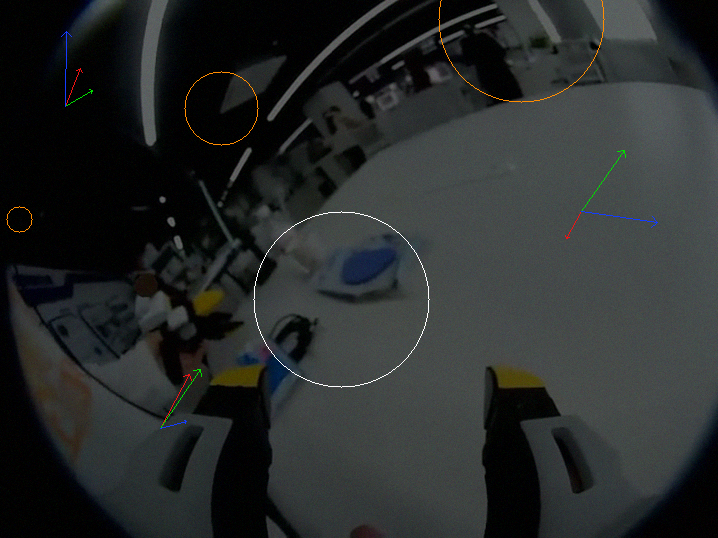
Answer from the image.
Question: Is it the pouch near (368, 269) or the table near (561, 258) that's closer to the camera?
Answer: the table

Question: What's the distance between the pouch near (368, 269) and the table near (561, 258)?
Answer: roughly 26.1 centimetres

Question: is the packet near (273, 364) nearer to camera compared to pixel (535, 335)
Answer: no

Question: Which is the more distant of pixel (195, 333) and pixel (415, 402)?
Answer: pixel (195, 333)

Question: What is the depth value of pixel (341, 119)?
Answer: roughly 301.8 centimetres

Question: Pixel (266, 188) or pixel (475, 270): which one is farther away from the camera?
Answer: pixel (266, 188)

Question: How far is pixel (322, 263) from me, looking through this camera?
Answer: roughly 45.2 centimetres

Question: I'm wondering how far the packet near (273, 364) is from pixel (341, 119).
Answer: roughly 353.9 centimetres

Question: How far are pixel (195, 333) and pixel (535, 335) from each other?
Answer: roughly 41.0 centimetres

